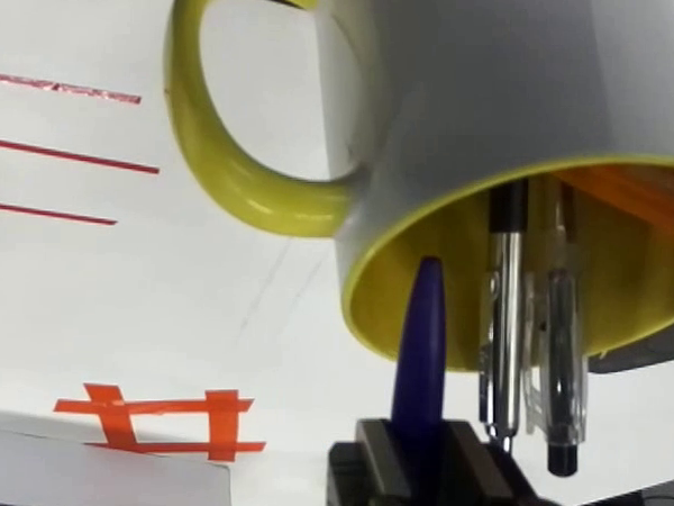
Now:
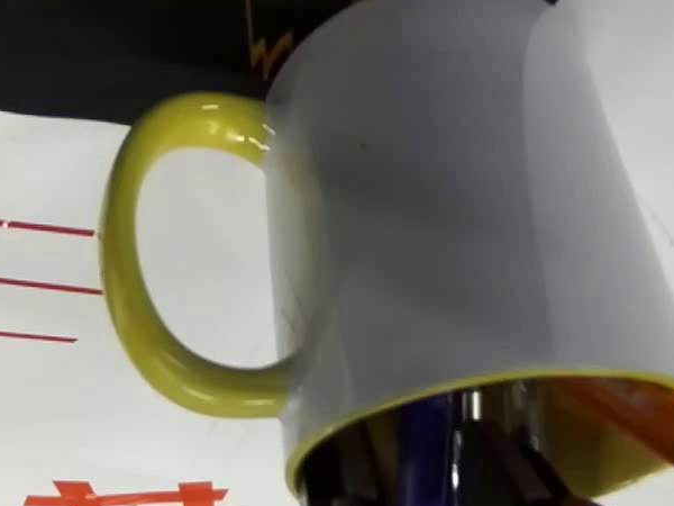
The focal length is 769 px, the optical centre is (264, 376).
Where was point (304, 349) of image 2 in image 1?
[367, 159]
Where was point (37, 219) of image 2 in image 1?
[86, 83]
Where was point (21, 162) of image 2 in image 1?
[75, 16]
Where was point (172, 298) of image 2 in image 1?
hidden
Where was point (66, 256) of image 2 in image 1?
[112, 126]
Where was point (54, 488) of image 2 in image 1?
[84, 392]
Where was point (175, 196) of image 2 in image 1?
[222, 60]
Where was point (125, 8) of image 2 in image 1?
out of view
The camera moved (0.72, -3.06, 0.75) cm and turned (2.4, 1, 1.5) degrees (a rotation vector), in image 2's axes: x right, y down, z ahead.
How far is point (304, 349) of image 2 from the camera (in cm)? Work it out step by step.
Same point in image 1: (367, 159)
Lens distortion: small
Corrected for the turn = (367, 159) rotated by (-2.4, -1, -1.5) degrees = (347, 191)
Shift in y = 191 - 349 = -158 px
Pixels from centre = 191 - 376 = -185 px
Depth = (focal length × move down - pixels from centre × move ahead) / shift = (769 × (-3.06) - (-185) × 0.75) / (-158) = (-2353.14 - (-138.75)) / (-158) = -2214.39 / (-158) = 14.0 cm
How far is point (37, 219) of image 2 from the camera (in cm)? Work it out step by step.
Same point in image 1: (86, 83)
Lens distortion: small
Corrected for the turn = (86, 83) rotated by (-2.4, -1, -1.5) degrees = (67, 123)
Shift in y = 123 - 219 = -96 px
Pixels from centre = 123 - 376 = -253 px
Depth = (focal length × move down - pixels from centre × move ahead) / shift = (769 × (-3.06) - (-253) × 0.75) / (-96) = (-2353.14 - (-189.75)) / (-96) = -2163.39 / (-96) = 22.5 cm
